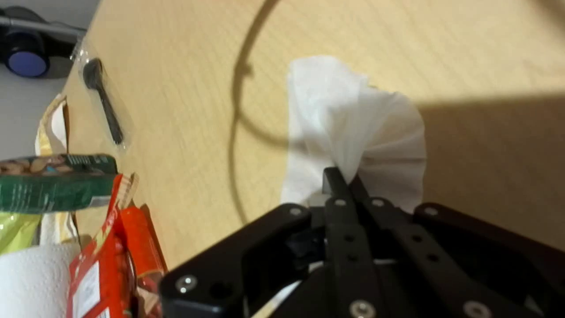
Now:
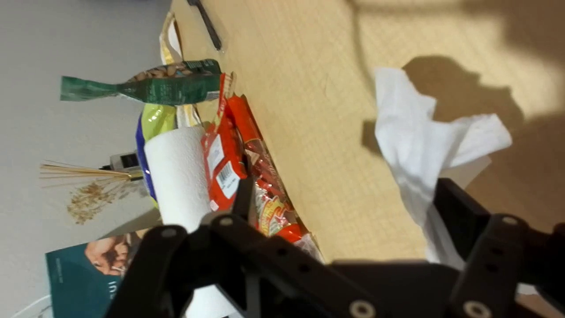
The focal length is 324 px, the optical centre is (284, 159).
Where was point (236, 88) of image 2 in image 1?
[136, 194]
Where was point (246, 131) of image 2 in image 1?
[141, 259]
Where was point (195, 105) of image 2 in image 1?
[73, 212]
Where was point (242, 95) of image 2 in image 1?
[144, 205]
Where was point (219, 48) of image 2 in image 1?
[119, 142]
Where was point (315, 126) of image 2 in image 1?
hidden
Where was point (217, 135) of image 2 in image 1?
[95, 262]
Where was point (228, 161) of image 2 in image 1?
[106, 309]
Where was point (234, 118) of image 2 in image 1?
[126, 238]
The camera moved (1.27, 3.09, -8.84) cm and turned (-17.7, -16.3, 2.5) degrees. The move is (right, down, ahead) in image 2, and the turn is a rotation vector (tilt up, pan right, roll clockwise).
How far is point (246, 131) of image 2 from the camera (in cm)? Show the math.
Same point in image 1: (141, 259)
Lens distortion: small
Corrected for the turn = (141, 259) rotated by (17.7, 16.3, -2.5) degrees = (247, 155)
Shift in y = 155 - 131 = 24 px
Pixels from centre = 155 - 159 = -4 px
Depth = (focal length * move down - pixels from centre * move ahead) / shift = (324 * 3.09 - (-4) * (-8.84)) / 24 = (1001.16 - 35.36) / 24 = 965.8 / 24 = 40.2 cm
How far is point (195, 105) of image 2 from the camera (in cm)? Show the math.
Same point in image 1: (73, 212)
Lens distortion: small
Corrected for the turn = (73, 212) rotated by (17.7, 16.3, -2.5) degrees = (187, 116)
Shift in y = 116 - 105 = 11 px
Pixels from centre = 116 - 159 = -43 px
Depth = (focal length * move down - pixels from centre * move ahead) / shift = (324 * 3.09 - (-43) * (-8.84)) / 11 = (1001.16 - 380.12) / 11 = 621.04 / 11 = 56.5 cm
